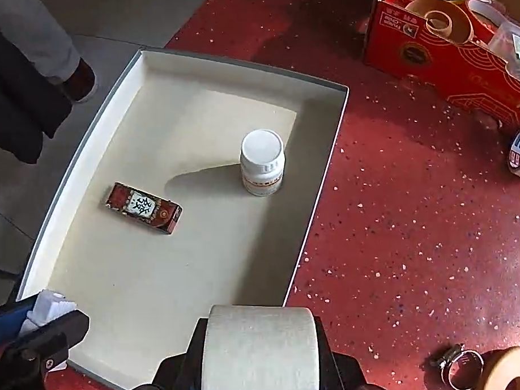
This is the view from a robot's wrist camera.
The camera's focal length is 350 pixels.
Shifting the red carton near 468,76 onto where the white tape roll near 260,352 is means going, along the camera's axes, 19.2 cm left, 17.8 cm down and 16.6 cm back.
The side of the image the white bottle near 260,148 must move toward to reach the red carton near 468,76 is the right.
In this shot, the vertical image direction of the white bottle near 260,148 with respect to the red carton near 468,76 is down.
toward the white bottle near 260,148, the camera-relative depth direction for the white tape roll near 260,352: farther
